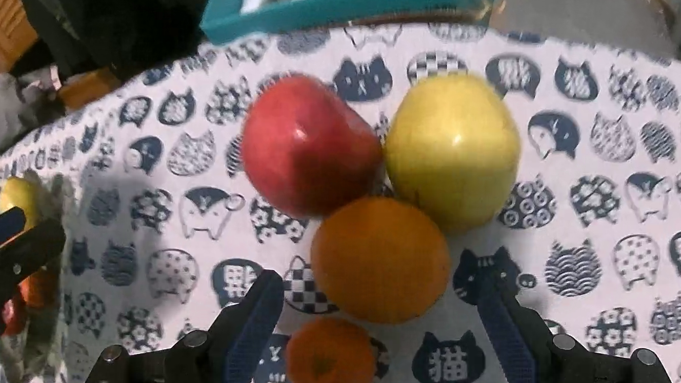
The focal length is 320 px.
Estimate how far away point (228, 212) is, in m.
0.19
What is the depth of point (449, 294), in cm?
16.8
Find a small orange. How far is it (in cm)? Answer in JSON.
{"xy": [331, 359], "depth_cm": 12.4}
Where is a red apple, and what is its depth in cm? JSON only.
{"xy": [307, 143], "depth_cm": 12.7}
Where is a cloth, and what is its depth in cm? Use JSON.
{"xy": [622, 300], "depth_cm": 14.7}
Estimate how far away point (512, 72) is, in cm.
19.3
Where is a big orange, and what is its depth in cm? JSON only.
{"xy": [379, 259], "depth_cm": 12.1}
